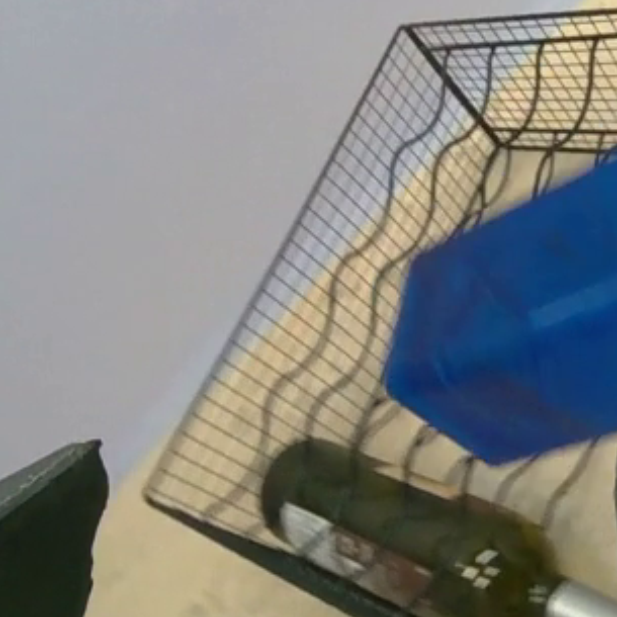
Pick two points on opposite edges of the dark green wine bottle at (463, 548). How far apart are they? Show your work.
Actual size ≈ 6.7 cm
Edges: (437, 615), (482, 500)
Size in pixels = sqrt((482 - 437)^2 + (615 - 500)^2) = 123 px
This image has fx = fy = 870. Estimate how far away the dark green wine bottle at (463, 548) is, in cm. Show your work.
Distance from the camera = focal length * actual size / size in pixels = 870 * 6.7 / 123 = 47.4 cm
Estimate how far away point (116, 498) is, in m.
0.771
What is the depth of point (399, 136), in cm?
76.7
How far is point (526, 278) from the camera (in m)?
0.243
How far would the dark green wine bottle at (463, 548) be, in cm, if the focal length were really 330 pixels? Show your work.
Distance from the camera = focal length * actual size / size in pixels = 330 * 6.7 / 123 = 18.0 cm
